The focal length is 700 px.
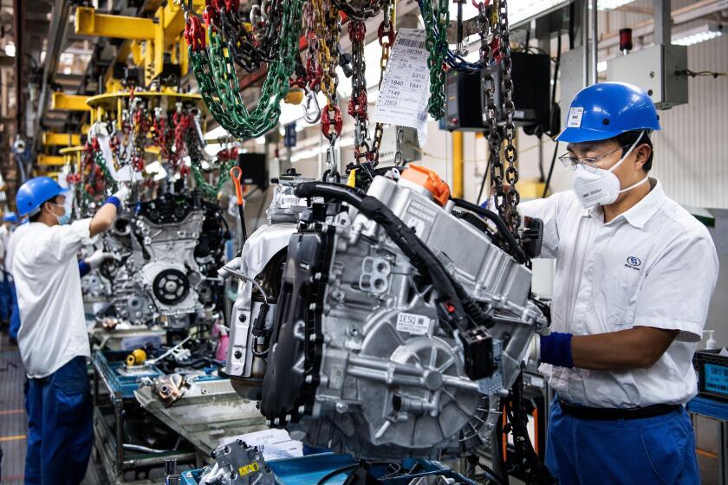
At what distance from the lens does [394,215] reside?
1666mm

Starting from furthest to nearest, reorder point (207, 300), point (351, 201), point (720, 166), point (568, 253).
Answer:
point (720, 166)
point (207, 300)
point (568, 253)
point (351, 201)

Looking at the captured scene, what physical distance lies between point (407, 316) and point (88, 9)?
4.80 metres

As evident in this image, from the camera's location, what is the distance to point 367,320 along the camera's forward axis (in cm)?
171

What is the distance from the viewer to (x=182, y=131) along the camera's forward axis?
17.0ft

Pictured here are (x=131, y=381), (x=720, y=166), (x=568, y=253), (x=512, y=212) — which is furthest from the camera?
(x=720, y=166)

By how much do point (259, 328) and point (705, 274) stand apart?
140 cm

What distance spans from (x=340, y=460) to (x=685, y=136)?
701 cm

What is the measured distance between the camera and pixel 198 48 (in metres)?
2.49

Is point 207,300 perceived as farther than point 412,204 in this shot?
Yes

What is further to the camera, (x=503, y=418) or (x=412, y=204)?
(x=503, y=418)

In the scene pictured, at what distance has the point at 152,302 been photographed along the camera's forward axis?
545cm

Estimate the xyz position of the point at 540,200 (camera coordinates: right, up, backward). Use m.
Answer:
(0.69, 0.16, -2.74)

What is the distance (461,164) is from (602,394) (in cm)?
884

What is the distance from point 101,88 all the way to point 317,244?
784cm

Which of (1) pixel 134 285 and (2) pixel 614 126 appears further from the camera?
(1) pixel 134 285

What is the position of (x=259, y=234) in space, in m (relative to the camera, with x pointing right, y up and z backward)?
(-0.31, 0.02, -2.07)

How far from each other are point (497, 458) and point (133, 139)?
356 cm

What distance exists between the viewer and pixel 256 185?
12031 millimetres

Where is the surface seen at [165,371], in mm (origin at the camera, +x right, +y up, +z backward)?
(-1383, -905, -4910)

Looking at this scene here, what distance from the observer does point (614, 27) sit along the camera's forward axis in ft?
28.9

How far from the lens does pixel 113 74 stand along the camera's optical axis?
775 centimetres

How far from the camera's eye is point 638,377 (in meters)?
2.29
